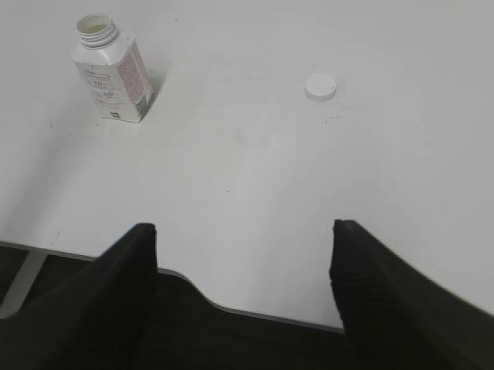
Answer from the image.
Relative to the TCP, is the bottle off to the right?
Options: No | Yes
No
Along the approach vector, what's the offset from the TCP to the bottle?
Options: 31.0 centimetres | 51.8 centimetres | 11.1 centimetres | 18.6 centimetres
31.0 centimetres
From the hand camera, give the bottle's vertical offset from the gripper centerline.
up 1.9 centimetres
